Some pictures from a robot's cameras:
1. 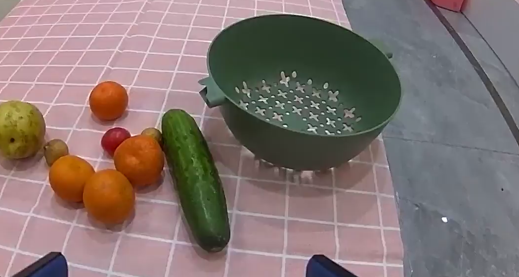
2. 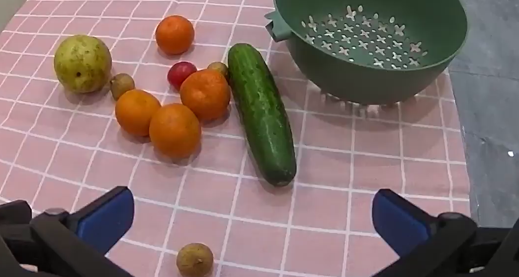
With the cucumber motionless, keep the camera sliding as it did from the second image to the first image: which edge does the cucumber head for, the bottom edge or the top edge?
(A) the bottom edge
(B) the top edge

A

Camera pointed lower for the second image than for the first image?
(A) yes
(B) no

A

